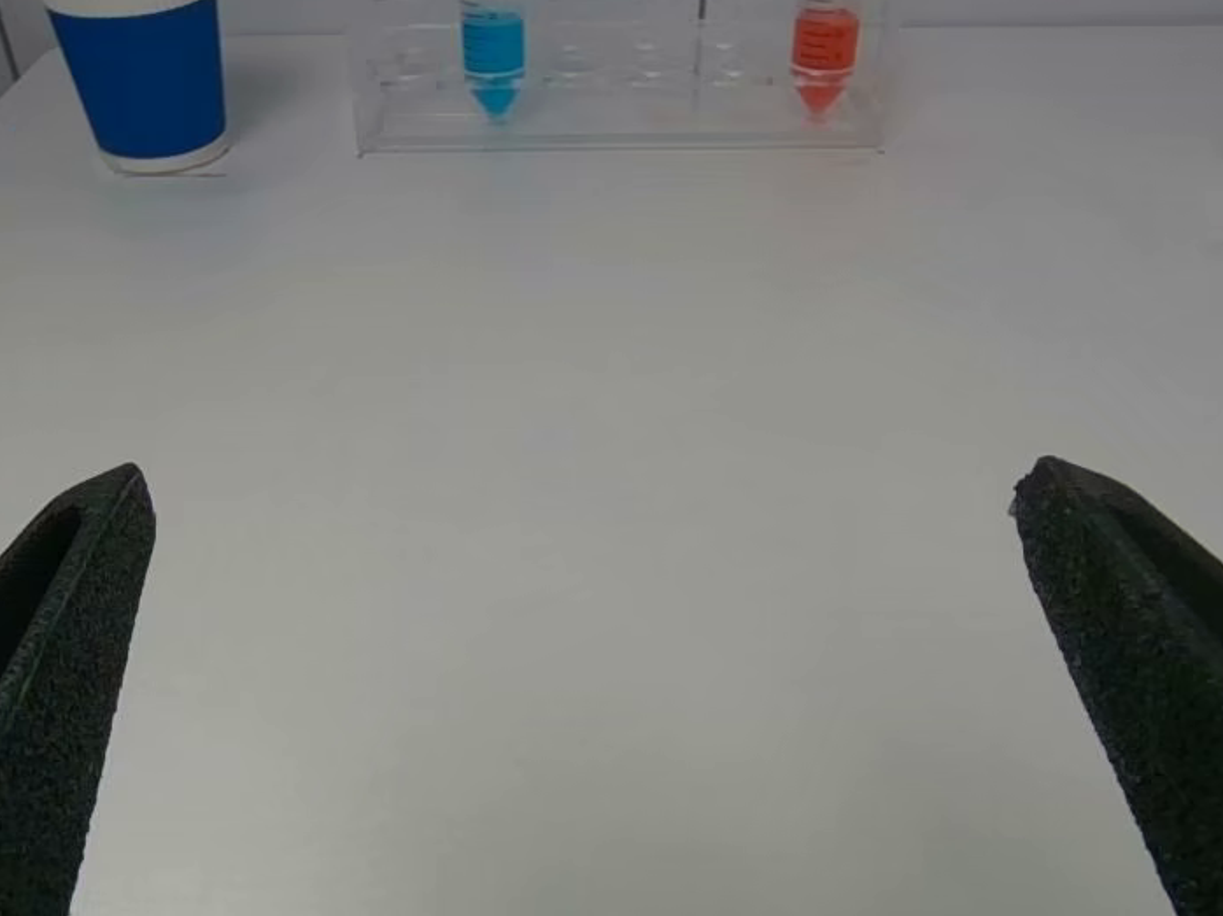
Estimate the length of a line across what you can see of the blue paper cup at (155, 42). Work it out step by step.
Real span ~ 6.6 cm
Edges: (62, 48), (219, 38)
Apparent span = sqrt((219 - 62)**2 + (48 - 38)**2) = 157 px
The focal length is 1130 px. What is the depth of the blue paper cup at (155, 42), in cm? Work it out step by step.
Distance = focal length * real span / apparent span = 1130 * 6.6 / 157 = 47.5 cm
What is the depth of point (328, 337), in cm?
40.4
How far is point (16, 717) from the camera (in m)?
0.085
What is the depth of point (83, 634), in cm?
9.9
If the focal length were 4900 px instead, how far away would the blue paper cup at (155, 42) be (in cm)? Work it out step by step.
Distance = focal length * real span / apparent span = 4900 * 6.6 / 157 = 206.0 cm
